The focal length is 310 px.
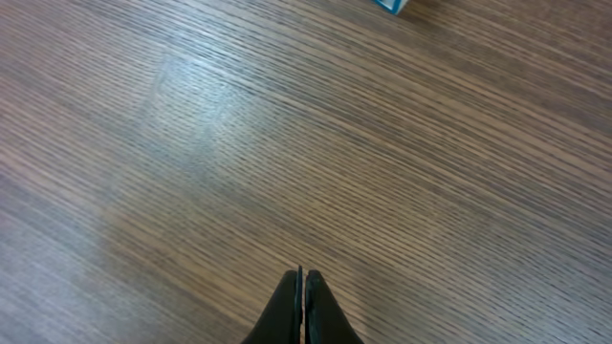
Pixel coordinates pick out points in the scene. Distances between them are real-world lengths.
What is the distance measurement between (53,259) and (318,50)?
0.179m

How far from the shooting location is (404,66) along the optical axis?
141 millimetres

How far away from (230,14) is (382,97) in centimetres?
8.5

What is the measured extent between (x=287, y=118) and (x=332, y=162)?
0.030 meters

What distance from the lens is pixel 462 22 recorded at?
5.40 inches

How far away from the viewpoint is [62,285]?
0.166 meters

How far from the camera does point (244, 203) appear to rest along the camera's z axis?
152 millimetres

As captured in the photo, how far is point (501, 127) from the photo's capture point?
0.444 ft

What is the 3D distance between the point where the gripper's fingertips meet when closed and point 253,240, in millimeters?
61

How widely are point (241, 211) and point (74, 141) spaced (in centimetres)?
10.0

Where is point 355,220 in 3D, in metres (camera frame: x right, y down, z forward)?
(0.024, 0.023, 0.145)

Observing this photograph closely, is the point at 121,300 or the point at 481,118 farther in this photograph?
the point at 121,300

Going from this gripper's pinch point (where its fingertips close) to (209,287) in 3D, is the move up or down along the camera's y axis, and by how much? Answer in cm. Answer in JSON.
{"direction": "down", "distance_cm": 2.3}

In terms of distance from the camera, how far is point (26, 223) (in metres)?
0.169

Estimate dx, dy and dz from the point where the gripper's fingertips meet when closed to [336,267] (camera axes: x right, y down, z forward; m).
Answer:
(0.016, 0.010, 0.051)

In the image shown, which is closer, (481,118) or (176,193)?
(481,118)

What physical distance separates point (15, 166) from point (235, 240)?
13.2 centimetres

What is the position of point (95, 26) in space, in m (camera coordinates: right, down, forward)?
(-0.110, -0.077, 0.162)

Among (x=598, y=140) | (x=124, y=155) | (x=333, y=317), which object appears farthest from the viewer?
(x=124, y=155)

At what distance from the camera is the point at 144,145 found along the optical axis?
0.522ft

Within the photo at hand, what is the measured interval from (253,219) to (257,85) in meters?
0.065

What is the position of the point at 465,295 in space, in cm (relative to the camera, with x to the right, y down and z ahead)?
(7.3, 5.6, 13.8)

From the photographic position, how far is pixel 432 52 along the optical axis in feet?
0.456

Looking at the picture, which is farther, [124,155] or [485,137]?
[124,155]

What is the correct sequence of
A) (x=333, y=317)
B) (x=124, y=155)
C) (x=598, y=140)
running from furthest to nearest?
(x=124, y=155) → (x=598, y=140) → (x=333, y=317)

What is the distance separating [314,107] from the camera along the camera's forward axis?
0.147 metres

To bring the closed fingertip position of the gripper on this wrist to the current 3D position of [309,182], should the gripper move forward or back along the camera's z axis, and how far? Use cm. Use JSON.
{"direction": "forward", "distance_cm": 5.3}
